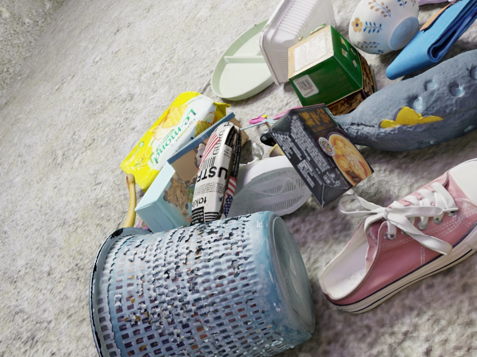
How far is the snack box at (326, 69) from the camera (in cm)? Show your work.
Edges: (302, 38), (353, 110)
Actual size across the view: about 13.7 cm
Size in the image = sqrt((353 - 302)^2 + (110 - 38)^2) = 88 px
Focal length: about 460 px
Depth = focal length * actual size / size in the image = 460 * 13.7 / 88 = 71.6 cm
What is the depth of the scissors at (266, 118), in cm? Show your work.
Edges: (240, 129), (303, 106)
Actual size across the view: about 11.4 cm
Size in the image = sqrt((303 - 240)^2 + (129 - 106)^2) = 67 px
Depth = focal length * actual size / size in the image = 460 * 11.4 / 67 = 78.3 cm
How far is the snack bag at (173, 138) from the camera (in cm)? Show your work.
Edges: (137, 185), (224, 103)
Actual size across the view: about 24.2 cm
Size in the image = sqrt((224 - 137)^2 + (185 - 103)^2) = 120 px
Depth = focal length * actual size / size in the image = 460 * 24.2 / 120 = 92.8 cm
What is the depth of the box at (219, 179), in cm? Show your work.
Edges: (227, 122), (208, 221)
Actual size across the view: about 14.2 cm
Size in the image = sqrt((227 - 208)^2 + (221 - 122)^2) = 101 px
Depth = focal length * actual size / size in the image = 460 * 14.2 / 101 = 64.7 cm
